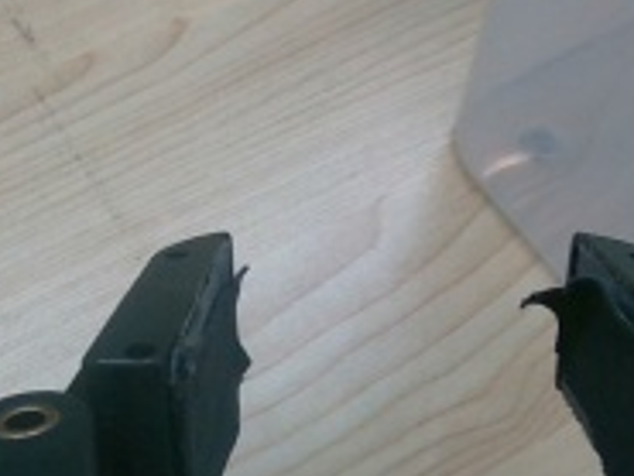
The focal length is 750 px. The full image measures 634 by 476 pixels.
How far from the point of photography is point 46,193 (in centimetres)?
22.5

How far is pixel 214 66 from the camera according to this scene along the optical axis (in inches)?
9.96

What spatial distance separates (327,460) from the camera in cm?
18.4

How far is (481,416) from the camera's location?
19.2 cm

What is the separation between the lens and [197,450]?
8.4 centimetres

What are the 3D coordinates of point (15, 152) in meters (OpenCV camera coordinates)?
(-0.091, -0.025, 0.233)

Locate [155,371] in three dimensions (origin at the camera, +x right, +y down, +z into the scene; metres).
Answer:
(-0.017, 0.014, 0.078)

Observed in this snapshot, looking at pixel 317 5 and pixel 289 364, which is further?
pixel 317 5

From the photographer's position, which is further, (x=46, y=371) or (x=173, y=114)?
(x=173, y=114)

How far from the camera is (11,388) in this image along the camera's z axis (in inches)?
7.59

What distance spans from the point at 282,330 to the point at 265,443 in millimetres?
32

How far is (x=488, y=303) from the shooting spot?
0.689 feet

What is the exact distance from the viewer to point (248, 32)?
262 millimetres

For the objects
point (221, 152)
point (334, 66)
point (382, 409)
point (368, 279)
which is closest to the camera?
point (382, 409)

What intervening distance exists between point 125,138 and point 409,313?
10.4 centimetres

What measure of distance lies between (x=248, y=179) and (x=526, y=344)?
9.6 cm

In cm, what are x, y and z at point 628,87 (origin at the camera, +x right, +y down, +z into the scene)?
(6.7, -3.2, 16.1)

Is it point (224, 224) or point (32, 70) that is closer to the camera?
point (224, 224)

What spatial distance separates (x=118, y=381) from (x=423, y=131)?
0.588 feet

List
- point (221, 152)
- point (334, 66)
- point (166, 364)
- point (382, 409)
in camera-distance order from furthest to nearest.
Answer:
point (334, 66) → point (221, 152) → point (382, 409) → point (166, 364)

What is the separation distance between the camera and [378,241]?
8.64 inches

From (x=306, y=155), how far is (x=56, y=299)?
8.5 cm
